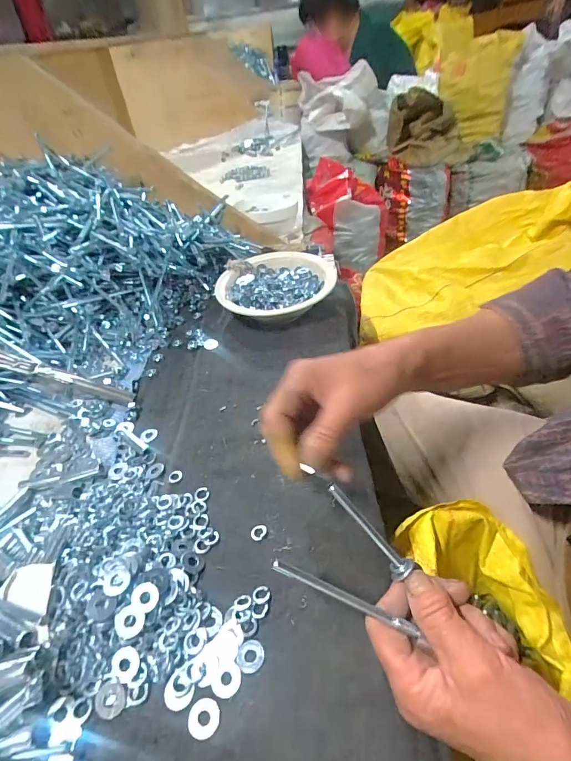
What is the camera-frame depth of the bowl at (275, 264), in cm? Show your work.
Edge pixels: (214, 293), (337, 279)
Actual size across the view ≈ 18.6 cm
Size in pixels = √((337 - 214)² + (293 - 279)²) = 124 px
Focal length ≈ 390 px
Distance = focal length × actual size / size in pixels = 390 × 18.6 / 124 = 58.5 cm
